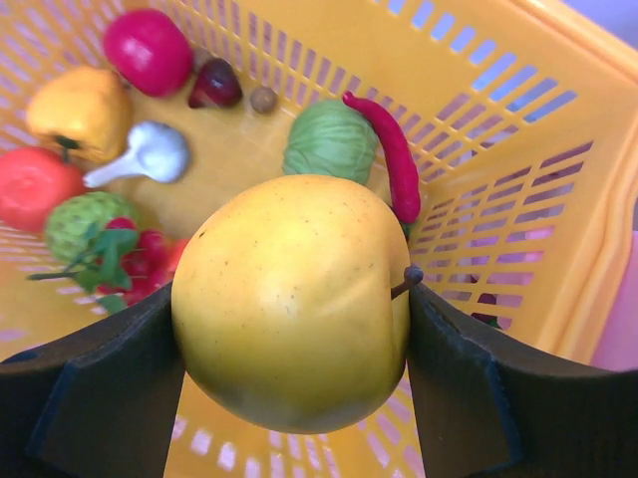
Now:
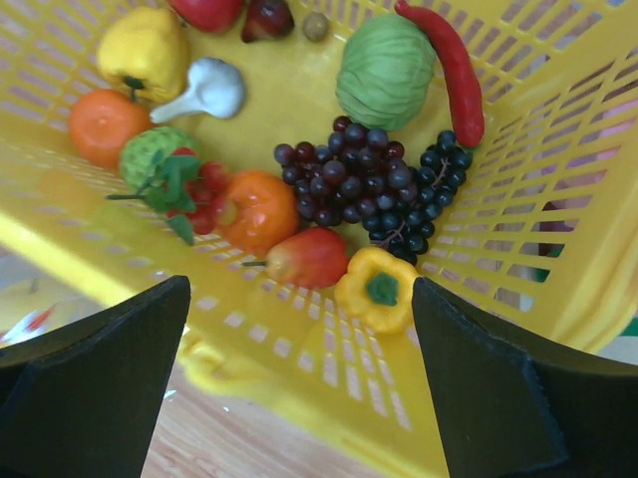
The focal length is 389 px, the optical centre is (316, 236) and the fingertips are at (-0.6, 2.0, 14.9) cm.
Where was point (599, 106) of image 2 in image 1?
[522, 206]
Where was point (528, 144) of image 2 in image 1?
[461, 229]
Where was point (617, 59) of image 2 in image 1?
[533, 165]
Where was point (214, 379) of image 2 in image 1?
out of view
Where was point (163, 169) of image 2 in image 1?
[98, 244]
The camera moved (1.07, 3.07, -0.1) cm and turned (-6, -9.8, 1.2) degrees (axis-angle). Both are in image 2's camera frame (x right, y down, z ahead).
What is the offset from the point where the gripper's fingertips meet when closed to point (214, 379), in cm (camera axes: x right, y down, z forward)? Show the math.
Match in image 1: out of view, so can't triangulate
Depth ≈ 17.4 cm
Right of the camera = (x - centre x) * depth / focal length = (214 - 316) * 17.4 / 389 = -4.6 cm
Down from the camera = (y - centre y) * depth / focal length = (379 - 236) * 17.4 / 389 = 6.4 cm
Offset = (right, down, depth) - fingertips = (-4.6, 6.4, 17.4) - (-0.6, 2.0, 14.9) = (-4.0, 4.4, 2.5) cm
Would the fingertips close on that exact spot? no
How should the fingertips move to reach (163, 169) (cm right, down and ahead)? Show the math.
Match in image 1: (98, 244)
Lens distortion: small
Without the rotation = (98, 244) rotated by (6, 9.8, -1.2) degrees = (178, 208)
Disparity in y = 208 - 169 = 39 px
Pixels from centre = 208 - 236 = -28 px
Depth = (focal length * move down - pixels from centre * move ahead) / disparity = (389 * 3.07 - (-28) * (-0.1)) / 39 = (1194.23 - 2.8) / 39 = 1191.43 / 39 = 30.5 cm
Right of the camera = (x - centre x) * depth / focal length = (163 - 316) * 30.5 / 389 = -12.0 cm
Down from the camera = (y - centre y) * depth / focal length = (169 - 236) * 30.5 / 389 = -5.3 cm
Offset = (right, down, depth) - fingertips = (-12.0, -5.3, 30.5) - (-0.6, 2.0, 14.9) = (-11.4, -7.3, 15.6) cm
Would the fingertips close on that exact spot? no
